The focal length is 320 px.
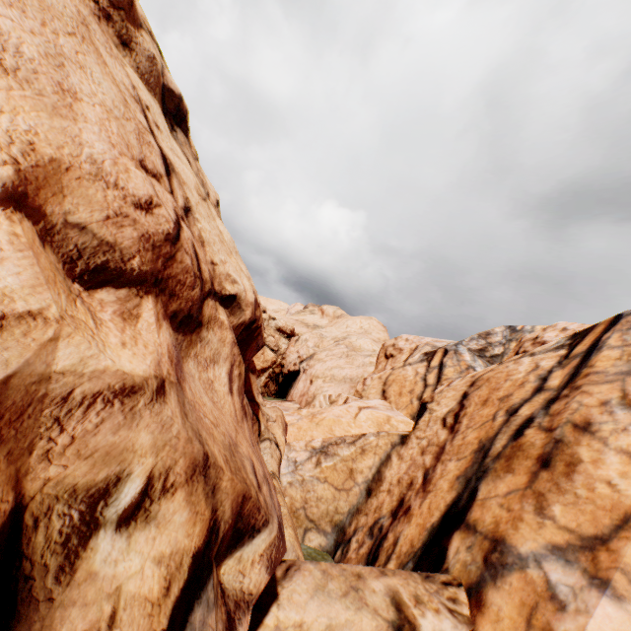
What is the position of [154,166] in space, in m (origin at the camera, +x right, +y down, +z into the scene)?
(-2.63, -2.44, 5.15)

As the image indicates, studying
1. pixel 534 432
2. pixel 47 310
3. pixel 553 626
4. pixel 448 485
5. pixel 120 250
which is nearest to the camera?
pixel 47 310

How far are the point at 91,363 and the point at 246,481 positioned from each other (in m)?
2.86

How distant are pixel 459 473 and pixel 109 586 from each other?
371 inches

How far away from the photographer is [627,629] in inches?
159

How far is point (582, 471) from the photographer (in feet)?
20.1

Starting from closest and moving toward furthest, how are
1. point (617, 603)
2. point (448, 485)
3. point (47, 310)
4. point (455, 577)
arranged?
point (47, 310) → point (617, 603) → point (455, 577) → point (448, 485)

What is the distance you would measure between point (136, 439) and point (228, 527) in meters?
1.99

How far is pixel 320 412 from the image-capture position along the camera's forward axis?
23641mm

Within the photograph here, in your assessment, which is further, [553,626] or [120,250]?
[553,626]

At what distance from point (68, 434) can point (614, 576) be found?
7.00 meters

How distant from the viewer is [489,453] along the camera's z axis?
888 cm

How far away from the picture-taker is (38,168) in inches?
107

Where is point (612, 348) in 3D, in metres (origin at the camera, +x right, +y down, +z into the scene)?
(7.63, 0.85, 8.10)

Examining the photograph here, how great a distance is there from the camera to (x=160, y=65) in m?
7.73

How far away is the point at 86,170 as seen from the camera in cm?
322

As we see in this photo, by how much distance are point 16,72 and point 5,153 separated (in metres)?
0.97

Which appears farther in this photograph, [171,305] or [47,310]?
[171,305]

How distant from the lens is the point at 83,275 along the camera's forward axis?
3.14 meters

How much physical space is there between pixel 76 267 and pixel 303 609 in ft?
22.8

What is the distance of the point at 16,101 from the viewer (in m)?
2.75

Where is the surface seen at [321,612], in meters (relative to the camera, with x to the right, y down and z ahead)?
(0.12, 5.49, 5.83)

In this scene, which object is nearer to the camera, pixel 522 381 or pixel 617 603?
pixel 617 603
